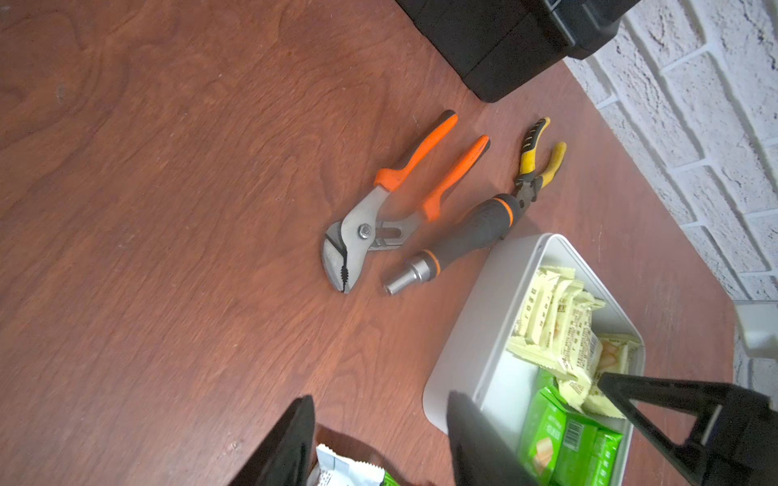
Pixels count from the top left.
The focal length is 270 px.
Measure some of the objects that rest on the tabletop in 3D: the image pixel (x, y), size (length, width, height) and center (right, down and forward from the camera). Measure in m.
1. orange handled pliers: [347, 242]; [0.164, 0.055, 0.019]; [0.008, -0.030, 0.229] m
2. black screwdriver handle: [490, 220]; [0.109, 0.032, 0.035]; [0.069, -0.008, 0.248] m

